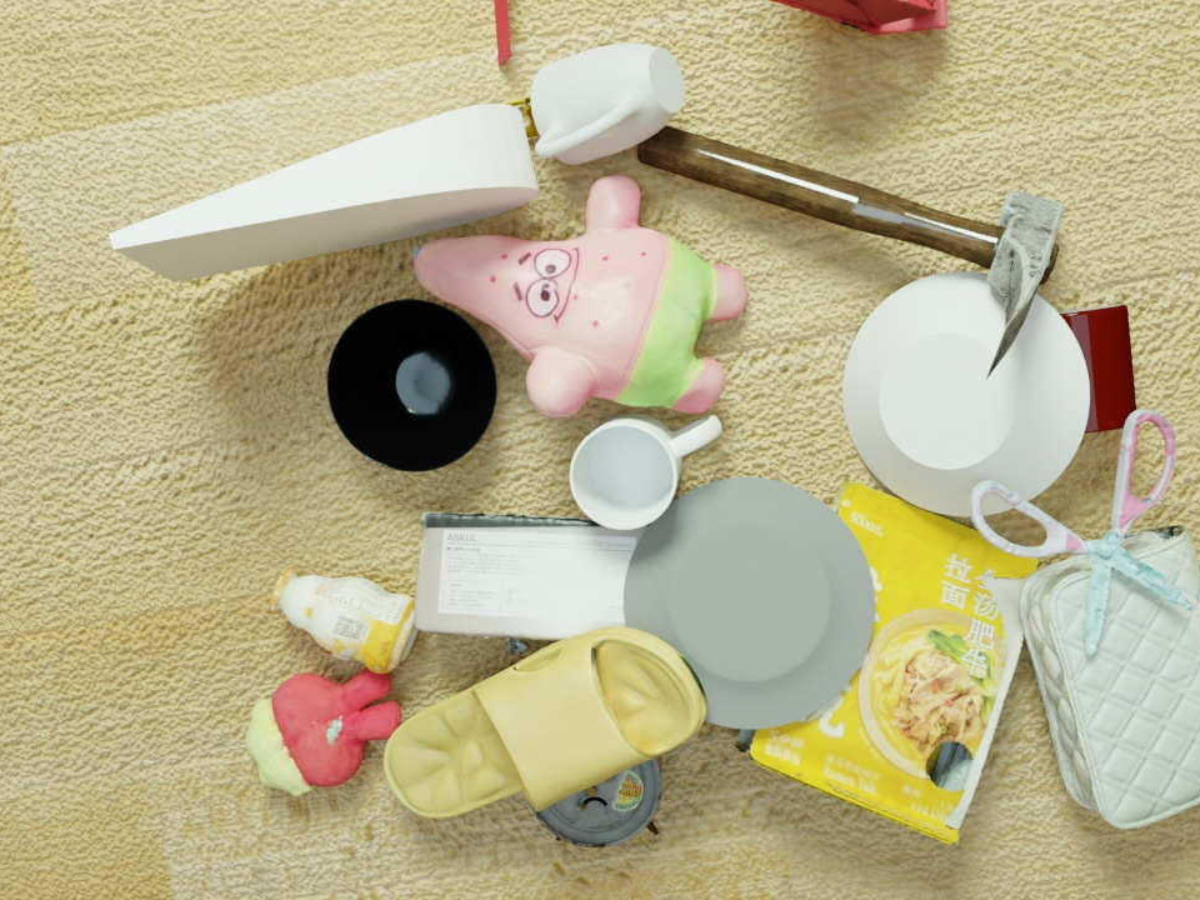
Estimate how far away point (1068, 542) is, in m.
0.76
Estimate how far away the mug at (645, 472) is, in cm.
82.3
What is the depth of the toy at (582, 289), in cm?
80.6
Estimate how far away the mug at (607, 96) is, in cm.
77.6
